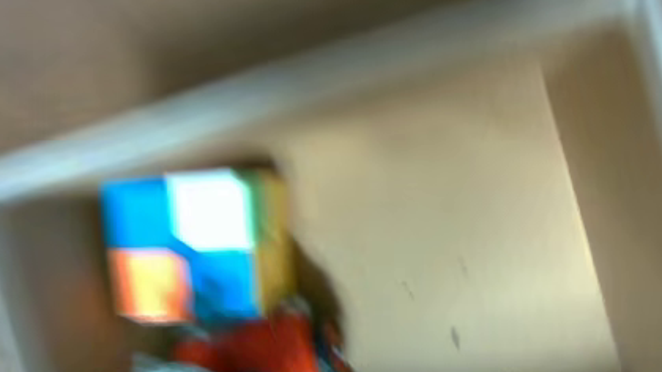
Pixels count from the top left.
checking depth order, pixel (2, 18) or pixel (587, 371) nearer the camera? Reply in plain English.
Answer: Pixel (587, 371) is nearer the lens.
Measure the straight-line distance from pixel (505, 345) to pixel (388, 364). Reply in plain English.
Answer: Roughly 5.3cm.
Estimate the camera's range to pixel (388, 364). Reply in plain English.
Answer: 22.7cm, roughly.
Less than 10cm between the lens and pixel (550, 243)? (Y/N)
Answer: N.
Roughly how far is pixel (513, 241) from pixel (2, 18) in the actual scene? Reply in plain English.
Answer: They're about 26.6cm apart.
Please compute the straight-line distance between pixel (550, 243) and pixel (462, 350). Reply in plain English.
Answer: The distance is about 6.1cm.
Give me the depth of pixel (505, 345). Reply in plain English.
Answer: 21.7cm, roughly.
